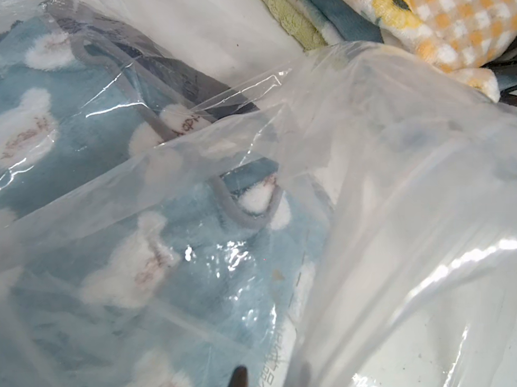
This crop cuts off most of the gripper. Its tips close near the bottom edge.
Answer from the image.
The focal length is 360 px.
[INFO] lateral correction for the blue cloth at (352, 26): right
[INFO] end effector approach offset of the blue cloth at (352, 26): 32.0 cm
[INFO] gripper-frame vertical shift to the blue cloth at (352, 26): up: 5.3 cm
